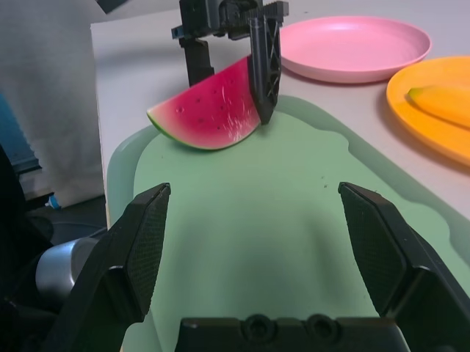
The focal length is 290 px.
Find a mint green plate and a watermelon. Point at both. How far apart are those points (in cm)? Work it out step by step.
Mint green plate: at (257, 237), depth ≈ 19.4 cm
Watermelon: at (213, 115), depth ≈ 25.4 cm
Difference in the image plane ≈ 10.1 cm
Depth difference = 25.4 − 19.4 = 6.0 cm
Straight-line distance = √(difference in the image plane² + depth difference²) = √(10.1² + 6.0²) = 11.7 cm
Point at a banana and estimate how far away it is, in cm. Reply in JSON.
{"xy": [444, 102], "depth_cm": 25.1}
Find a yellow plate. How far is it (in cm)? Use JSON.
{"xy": [448, 138], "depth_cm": 23.5}
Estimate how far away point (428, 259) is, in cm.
7.7
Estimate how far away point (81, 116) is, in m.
1.015
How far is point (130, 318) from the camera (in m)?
0.086
